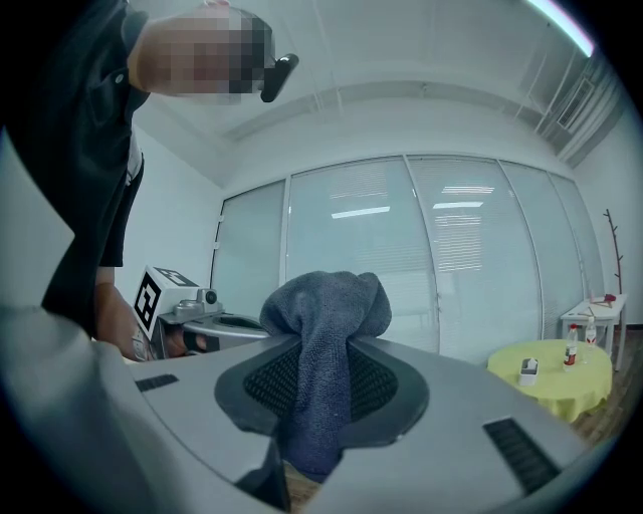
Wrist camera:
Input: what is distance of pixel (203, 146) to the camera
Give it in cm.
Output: It's roughly 132.2 cm from the lens.
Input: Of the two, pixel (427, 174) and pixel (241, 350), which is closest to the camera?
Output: Pixel (241, 350) is closer to the camera.
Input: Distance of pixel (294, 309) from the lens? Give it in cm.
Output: 10.0 cm or so.
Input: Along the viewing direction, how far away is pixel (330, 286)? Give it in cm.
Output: That's 10.1 cm.
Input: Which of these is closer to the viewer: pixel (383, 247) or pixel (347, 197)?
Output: That's pixel (383, 247).
